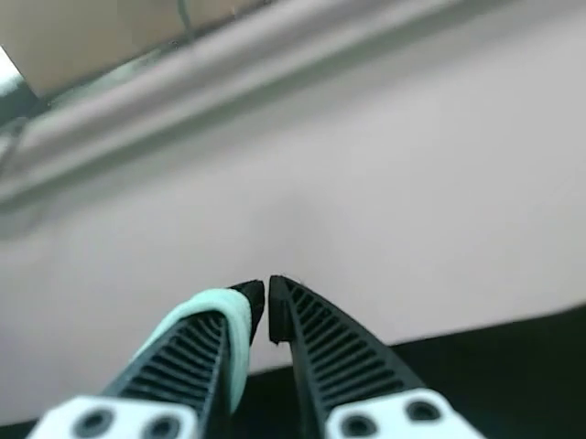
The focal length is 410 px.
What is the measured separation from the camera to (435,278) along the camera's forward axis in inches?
13.03

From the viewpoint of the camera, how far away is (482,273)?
32.5 centimetres

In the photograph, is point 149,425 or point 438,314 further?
point 438,314

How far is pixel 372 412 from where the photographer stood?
76mm

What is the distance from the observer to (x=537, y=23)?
0.909 feet

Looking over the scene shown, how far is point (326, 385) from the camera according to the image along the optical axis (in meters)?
0.088

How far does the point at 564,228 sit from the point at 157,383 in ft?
1.069

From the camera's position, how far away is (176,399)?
86 millimetres

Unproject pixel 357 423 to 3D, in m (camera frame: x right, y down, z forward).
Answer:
(0.012, 0.038, 0.076)

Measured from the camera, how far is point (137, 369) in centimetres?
9.0

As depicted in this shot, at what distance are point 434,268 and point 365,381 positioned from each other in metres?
0.261

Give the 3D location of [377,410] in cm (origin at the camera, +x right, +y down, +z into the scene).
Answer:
(1.6, 3.6, 7.6)

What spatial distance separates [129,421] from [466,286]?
11.96 inches

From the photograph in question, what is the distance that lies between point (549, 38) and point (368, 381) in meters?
0.290

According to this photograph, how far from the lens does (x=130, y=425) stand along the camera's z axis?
72 millimetres

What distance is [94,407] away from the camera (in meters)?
0.076

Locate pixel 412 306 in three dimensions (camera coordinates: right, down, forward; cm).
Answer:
(10.0, 7.5, 33.7)

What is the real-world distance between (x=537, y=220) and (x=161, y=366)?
31.1 centimetres

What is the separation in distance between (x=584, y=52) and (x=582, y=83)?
2.0 centimetres
